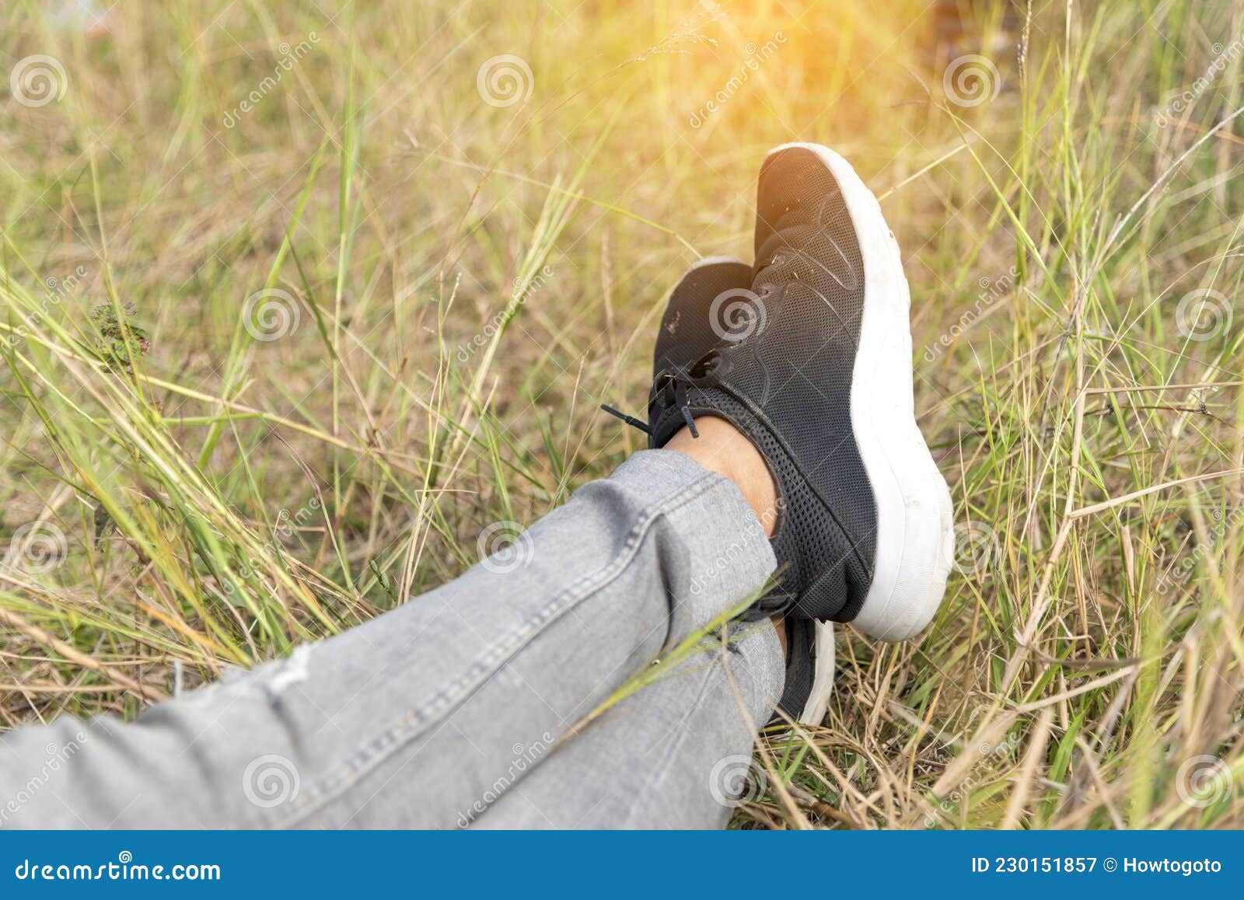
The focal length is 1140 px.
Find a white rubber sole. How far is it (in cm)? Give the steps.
Location: (889, 447)
Edges: (849, 163), (893, 640)
Size in the image = √((893 − 849)² + (640 − 163)²) = 479 px
Real size ≈ 26.0 cm
Depth = focal length × real size / size in the image = 1140 × 26.0 / 479 = 61.9 cm
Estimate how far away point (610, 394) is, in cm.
77.6
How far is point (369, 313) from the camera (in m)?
0.863
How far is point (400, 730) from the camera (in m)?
0.445
